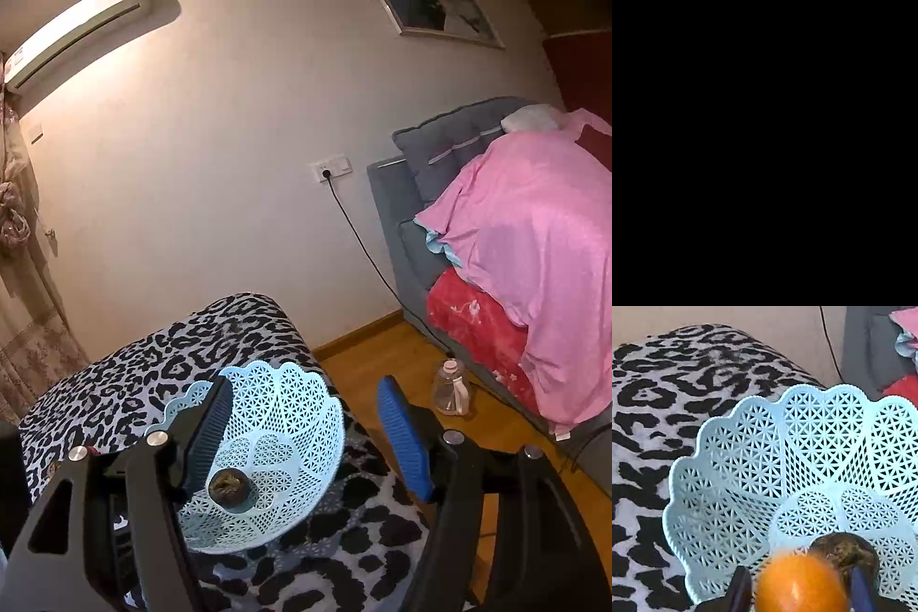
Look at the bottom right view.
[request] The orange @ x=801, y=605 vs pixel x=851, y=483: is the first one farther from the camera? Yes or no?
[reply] No.
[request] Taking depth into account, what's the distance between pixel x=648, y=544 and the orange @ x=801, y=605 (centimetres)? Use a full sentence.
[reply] The straight-line distance between pixel x=648, y=544 and the orange @ x=801, y=605 is 14.2 cm.
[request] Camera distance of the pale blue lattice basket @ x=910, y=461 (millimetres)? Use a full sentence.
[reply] From the lens, the pale blue lattice basket @ x=910, y=461 is about 235 mm away.
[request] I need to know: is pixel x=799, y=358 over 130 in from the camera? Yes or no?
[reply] No.
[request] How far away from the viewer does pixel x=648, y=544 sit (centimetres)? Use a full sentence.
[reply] In camera coordinates, pixel x=648, y=544 has a depth of 20.3 cm.
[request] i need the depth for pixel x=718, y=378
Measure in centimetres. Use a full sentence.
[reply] The distance from the camera to pixel x=718, y=378 is 37.0 cm.
